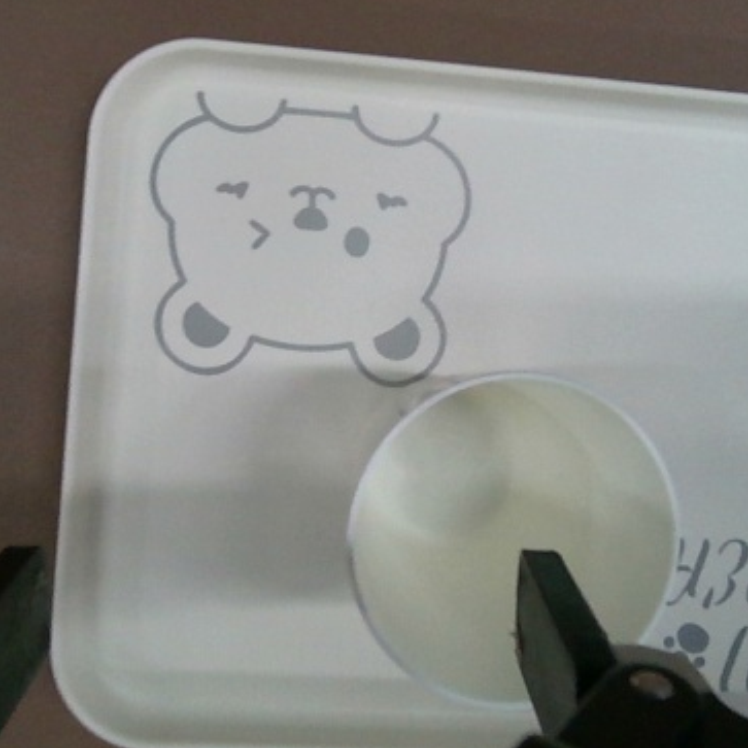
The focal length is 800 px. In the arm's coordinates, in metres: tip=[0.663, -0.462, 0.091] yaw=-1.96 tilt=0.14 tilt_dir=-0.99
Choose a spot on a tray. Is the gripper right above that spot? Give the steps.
Tray: at (328, 231)
Spot straight below the gripper: (278, 493)
Offset right in the picture: about 0.018 m
Offset up in the picture: about 0.084 m
Picture right, in the arm's axes = (cos(yaw), sin(yaw)) = (cos(-1.96), sin(-1.96)) = (-0.379, -0.925)
Picture up, in the arm's axes = (-sin(yaw), cos(yaw)) = (0.925, -0.379)
Move = offset right * picture right + offset up * picture up = 0.018 * (-0.379, -0.925) + 0.084 * (0.925, -0.379) = (0.071, -0.048) m
Goal = tip + move = (0.663, -0.462) + (0.071, -0.048) = (0.734, -0.510) m
Length of the move = sqrt(0.071^2 + (-0.048)^2) = 0.086 m
Lined up (within 0.02 m)? 0.086 >= 0.02, so no
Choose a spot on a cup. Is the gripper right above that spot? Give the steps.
Cup: at (501, 466)
Spot straight below the gripper: (278, 493)
Offset right in the picture: about 0.074 m
Offset up in the picture: about 0.007 m
Picture right, in the arm's axes = (cos(yaw), sin(yaw)) = (cos(-1.96), sin(-1.96)) = (-0.379, -0.925)
Picture up, in the arm's axes = (-sin(yaw), cos(yaw)) = (0.925, -0.379)
Move = offset right * picture right + offset up * picture up = 0.074 * (-0.379, -0.925) + 0.007 * (0.925, -0.379) = (-0.022, -0.071) m
Goal = tip + move = (0.663, -0.462) + (-0.022, -0.071) = (0.641, -0.533) m
Length of the move = sqrt((-0.022)^2 + (-0.071)^2) = 0.074 m
Lined up (within 0.02 m)? 0.074 >= 0.02, so no
